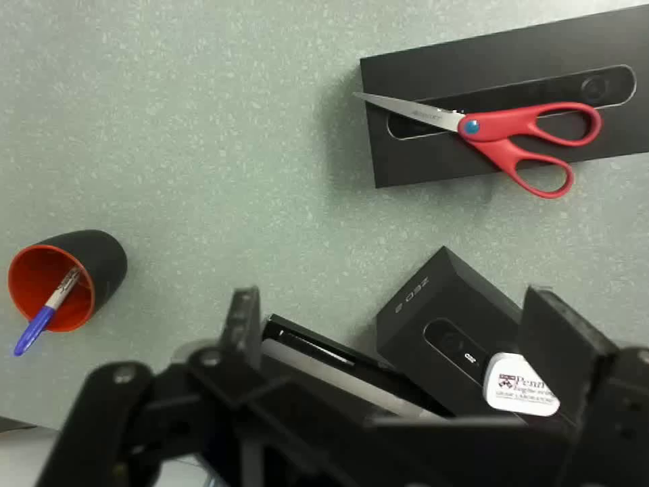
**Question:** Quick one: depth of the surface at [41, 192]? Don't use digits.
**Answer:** fifty-two centimetres

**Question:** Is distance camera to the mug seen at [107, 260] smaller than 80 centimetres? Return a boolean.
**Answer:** true

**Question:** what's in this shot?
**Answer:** A speckled pale green surface with scissors lying on a black box, a tipped cup with a pen in it, more black boxes with a white printed item on one, and dark gripper parts along the bottom edge.

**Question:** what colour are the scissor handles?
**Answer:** The scissor handles are red.

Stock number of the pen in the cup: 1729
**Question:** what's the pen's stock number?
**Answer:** The pen's stock number is 1729.

